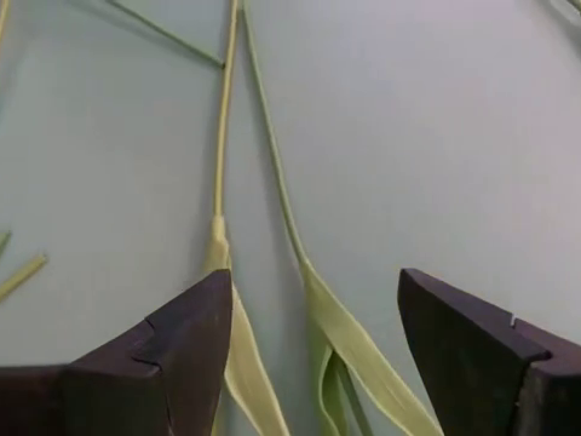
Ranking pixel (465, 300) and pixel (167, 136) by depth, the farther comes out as pixel (167, 136).
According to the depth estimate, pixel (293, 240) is 20.0 centimeters from the camera.
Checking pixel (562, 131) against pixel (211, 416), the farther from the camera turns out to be pixel (562, 131).
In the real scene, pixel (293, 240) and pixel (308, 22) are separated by 14.4 centimeters, point to point.
